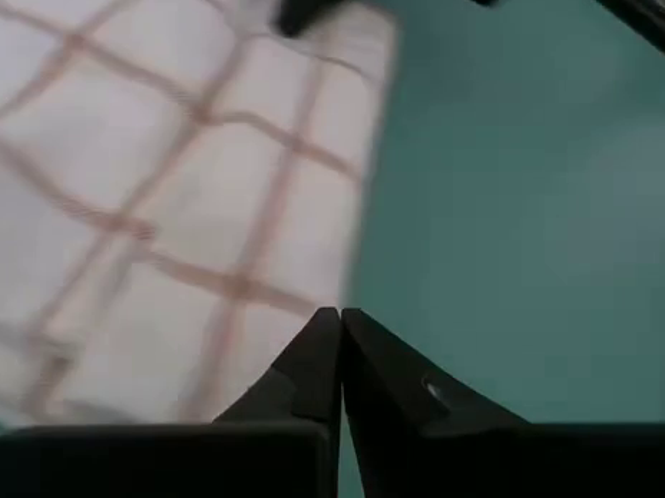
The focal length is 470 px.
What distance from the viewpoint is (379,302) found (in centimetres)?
20.1

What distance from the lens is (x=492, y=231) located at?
0.847 ft

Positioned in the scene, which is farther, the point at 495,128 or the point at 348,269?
the point at 495,128

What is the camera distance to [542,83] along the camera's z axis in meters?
0.38

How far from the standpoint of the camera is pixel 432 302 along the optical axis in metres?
0.21

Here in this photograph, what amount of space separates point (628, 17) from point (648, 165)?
262 mm

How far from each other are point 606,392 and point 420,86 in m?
0.20

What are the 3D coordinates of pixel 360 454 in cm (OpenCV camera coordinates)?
(0.5, 3.8, 8.7)

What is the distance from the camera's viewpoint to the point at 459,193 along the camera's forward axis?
263 mm

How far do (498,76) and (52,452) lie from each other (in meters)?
0.38

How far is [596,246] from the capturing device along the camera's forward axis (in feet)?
0.97

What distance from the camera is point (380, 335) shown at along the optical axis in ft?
0.29

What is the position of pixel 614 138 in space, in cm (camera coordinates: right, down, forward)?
(22.4, -8.9, 38.8)

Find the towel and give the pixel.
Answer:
(93, 203)

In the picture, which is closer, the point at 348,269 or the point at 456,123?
the point at 348,269

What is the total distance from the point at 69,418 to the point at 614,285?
0.29 meters

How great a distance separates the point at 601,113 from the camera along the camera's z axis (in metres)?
0.40

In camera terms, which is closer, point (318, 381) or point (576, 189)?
point (318, 381)
